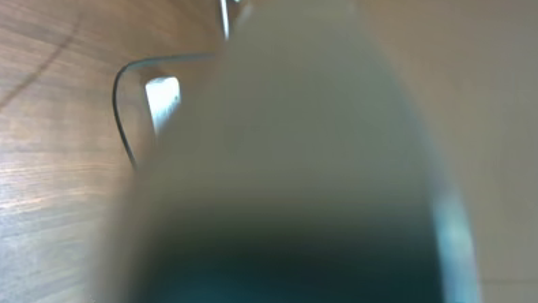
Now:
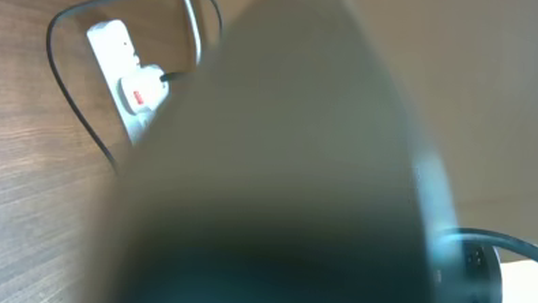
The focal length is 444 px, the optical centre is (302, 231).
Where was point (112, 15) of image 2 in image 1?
[169, 72]
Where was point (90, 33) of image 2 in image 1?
[148, 86]
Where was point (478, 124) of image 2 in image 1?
[486, 207]
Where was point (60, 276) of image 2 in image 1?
[85, 300]
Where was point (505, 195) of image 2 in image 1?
[506, 277]
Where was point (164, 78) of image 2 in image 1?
hidden
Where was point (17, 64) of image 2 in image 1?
[86, 108]
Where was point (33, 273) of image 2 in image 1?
[65, 294]
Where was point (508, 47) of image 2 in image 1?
[519, 141]
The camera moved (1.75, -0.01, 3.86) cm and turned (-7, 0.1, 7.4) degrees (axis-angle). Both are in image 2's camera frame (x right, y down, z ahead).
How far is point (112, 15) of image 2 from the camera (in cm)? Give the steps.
Same point in image 1: (169, 72)
Lens distortion: small
With the camera's turn undone = (169, 72) rotated by (7, -0.1, -7.4) degrees = (137, 28)
Disparity in x = 137 - 112 = 25 px
Pixels from centre = 137 - 302 = -165 px
Depth = (focal length * move right - pixels from centre * move ahead) / disparity = (444 * 1.75 - (-165) * 3.86) / 25 = (777 - (-636.9)) / 25 = 1413.9 / 25 = 56.6 cm
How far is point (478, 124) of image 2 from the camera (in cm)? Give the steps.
Same point in image 1: (486, 207)
Lens distortion: small
With the camera's turn undone = (486, 207) rotated by (7, -0.1, -7.4) degrees = (480, 128)
Disparity in y = 128 - 124 = 4 px, too small to triangulate
Depth ≈ 85.8 cm
